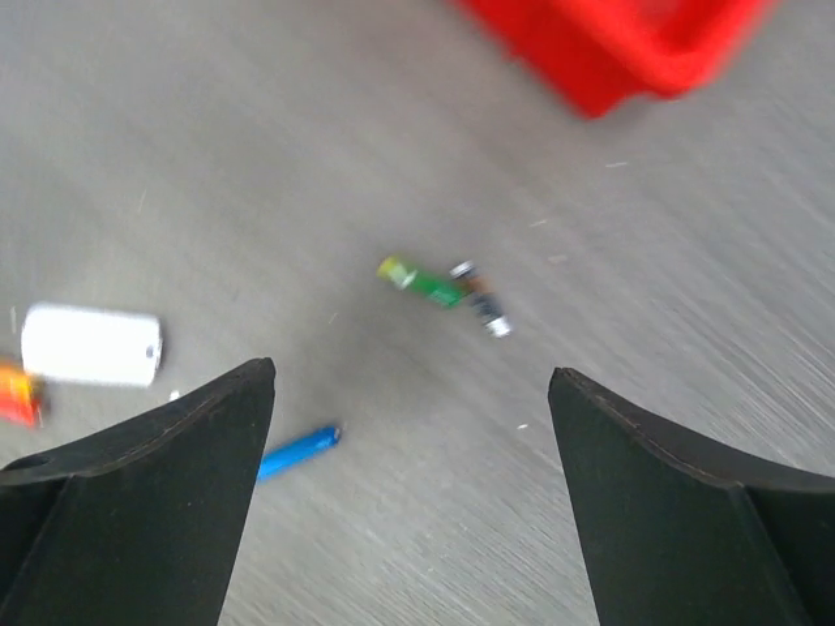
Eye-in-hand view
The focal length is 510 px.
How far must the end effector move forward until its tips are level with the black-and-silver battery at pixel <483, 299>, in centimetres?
About 8.5 centimeters.
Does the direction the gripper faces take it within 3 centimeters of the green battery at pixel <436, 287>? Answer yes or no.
No.
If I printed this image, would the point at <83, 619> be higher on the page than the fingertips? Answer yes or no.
No.
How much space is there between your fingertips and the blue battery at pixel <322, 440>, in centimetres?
About 10.9 centimeters.
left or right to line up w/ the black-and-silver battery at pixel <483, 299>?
Right.
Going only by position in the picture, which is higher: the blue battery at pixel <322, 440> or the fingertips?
The fingertips.
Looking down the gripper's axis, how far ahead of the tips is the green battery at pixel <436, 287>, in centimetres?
About 8.7 centimeters.
